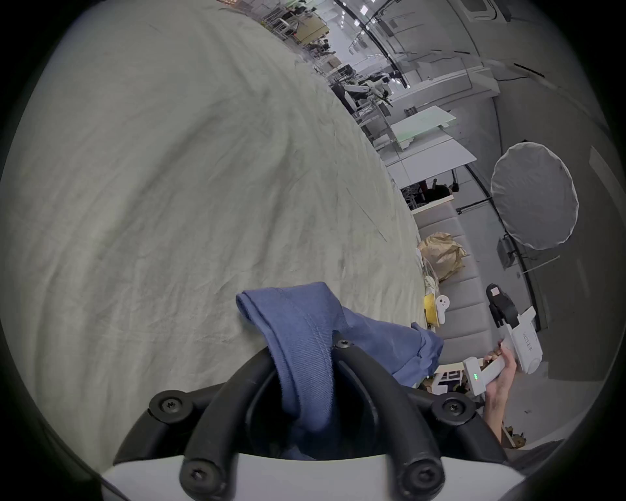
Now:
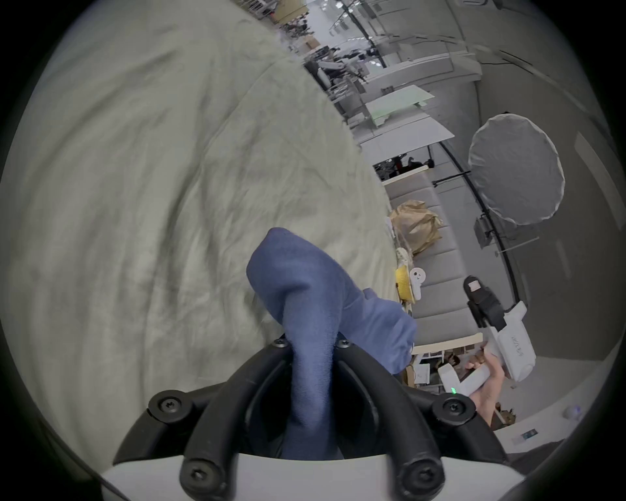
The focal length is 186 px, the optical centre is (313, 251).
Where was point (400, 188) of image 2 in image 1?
[428, 217]
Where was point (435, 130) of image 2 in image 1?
[458, 153]
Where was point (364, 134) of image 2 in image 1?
[390, 157]
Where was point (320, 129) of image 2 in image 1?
[371, 183]
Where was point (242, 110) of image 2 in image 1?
[339, 193]
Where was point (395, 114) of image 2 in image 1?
[419, 136]
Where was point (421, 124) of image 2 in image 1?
[444, 147]
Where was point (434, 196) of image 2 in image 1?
[459, 225]
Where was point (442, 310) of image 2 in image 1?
[463, 333]
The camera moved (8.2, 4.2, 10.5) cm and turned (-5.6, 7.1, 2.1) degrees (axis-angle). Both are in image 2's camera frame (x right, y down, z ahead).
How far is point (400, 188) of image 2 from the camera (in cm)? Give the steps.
Same point in image 1: (428, 217)
Lens distortion: too large to triangulate
Estimated depth ~ 119.1 cm
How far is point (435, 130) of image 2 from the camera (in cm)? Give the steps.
Same point in image 1: (458, 153)
Lens distortion: too large to triangulate
Estimated depth ~ 215.7 cm
